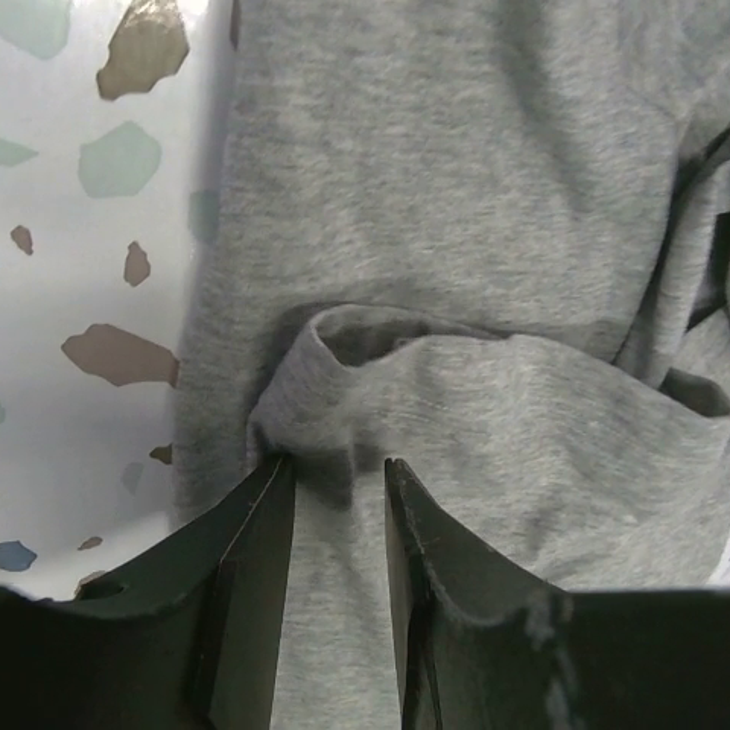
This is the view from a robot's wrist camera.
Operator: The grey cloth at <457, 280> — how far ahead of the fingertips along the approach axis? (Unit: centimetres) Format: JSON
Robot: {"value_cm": 3.6}
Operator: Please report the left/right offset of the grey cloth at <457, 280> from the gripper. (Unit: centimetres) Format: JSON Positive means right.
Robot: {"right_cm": 3.0}
